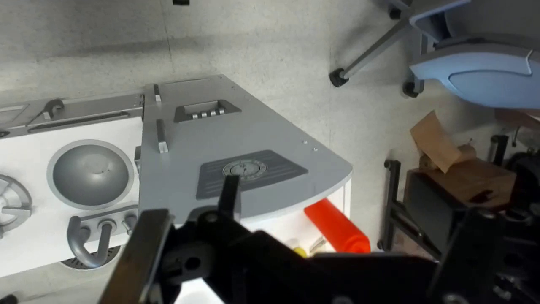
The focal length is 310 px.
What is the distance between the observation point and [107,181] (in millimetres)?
702

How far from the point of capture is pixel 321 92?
49.11 inches

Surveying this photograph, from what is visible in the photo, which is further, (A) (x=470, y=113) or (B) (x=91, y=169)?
(A) (x=470, y=113)

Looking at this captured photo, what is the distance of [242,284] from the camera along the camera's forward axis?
9.6 centimetres

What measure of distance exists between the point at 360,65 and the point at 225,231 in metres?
1.122

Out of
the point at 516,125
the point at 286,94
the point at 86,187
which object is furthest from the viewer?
the point at 516,125

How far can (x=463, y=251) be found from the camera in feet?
0.291

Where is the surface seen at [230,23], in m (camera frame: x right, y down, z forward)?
(-0.136, -0.439, 1.045)

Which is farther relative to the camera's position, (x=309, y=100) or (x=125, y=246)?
(x=309, y=100)

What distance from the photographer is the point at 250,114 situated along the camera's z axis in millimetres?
601

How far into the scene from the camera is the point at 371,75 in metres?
1.292

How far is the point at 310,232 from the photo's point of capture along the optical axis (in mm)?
398

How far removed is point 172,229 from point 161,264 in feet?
0.054

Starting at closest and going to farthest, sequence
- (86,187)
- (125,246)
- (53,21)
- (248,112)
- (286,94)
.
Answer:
(125,246) → (248,112) → (86,187) → (53,21) → (286,94)

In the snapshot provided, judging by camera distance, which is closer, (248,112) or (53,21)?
(248,112)

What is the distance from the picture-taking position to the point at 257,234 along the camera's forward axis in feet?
0.317

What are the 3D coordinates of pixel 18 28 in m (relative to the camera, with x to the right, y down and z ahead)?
(-0.713, -0.351, 0.876)

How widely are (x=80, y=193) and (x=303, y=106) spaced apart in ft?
2.740

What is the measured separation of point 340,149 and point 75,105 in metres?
1.005

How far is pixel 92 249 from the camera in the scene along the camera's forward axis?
68.5cm

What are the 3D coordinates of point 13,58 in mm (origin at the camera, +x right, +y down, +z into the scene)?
(-744, -272, 896)

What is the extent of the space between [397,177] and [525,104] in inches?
33.84

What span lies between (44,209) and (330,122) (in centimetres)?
101.6
